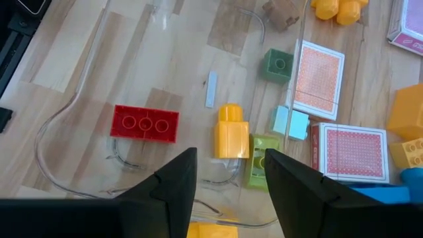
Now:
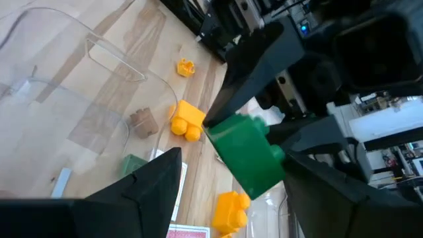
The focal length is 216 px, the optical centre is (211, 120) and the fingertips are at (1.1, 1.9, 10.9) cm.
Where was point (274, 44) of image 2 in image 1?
out of view
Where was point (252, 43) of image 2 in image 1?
out of view
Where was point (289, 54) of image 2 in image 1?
out of view
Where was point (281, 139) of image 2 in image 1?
out of view
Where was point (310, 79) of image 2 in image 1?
out of view
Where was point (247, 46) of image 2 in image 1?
out of view
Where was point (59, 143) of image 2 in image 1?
[201, 49]
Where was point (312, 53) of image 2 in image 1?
out of view
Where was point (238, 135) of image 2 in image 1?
out of view
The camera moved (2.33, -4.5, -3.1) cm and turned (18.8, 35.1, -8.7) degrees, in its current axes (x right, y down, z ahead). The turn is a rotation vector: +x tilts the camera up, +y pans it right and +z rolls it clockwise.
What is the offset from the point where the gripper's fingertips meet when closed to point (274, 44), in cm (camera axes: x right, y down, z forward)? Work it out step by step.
In image 1: out of view, so can't triangulate
Estimated depth ≈ 13.2 cm
Right of the camera = (x - centre x) * depth / focal length = (274 - 211) * 13.2 / 216 = 3.8 cm
Down from the camera = (y - centre y) * depth / focal length = (44 - 120) * 13.2 / 216 = -4.6 cm
Offset = (right, down, depth) - fingertips = (3.8, -4.6, 13.2) - (1.1, 1.9, 10.9) = (2.7, -6.5, 2.3) cm
Would closing now pinch that exact spot? no
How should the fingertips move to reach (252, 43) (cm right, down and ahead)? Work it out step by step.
In image 1: out of view, so can't triangulate
Estimated depth ≈ 15.1 cm
Right of the camera = (x - centre x) * depth / focal length = (252 - 211) * 15.1 / 216 = 2.9 cm
Down from the camera = (y - centre y) * depth / focal length = (43 - 120) * 15.1 / 216 = -5.4 cm
Offset = (right, down, depth) - fingertips = (2.9, -5.4, 15.1) - (1.1, 1.9, 10.9) = (1.8, -7.3, 4.2) cm
Would closing now pinch that exact spot? no
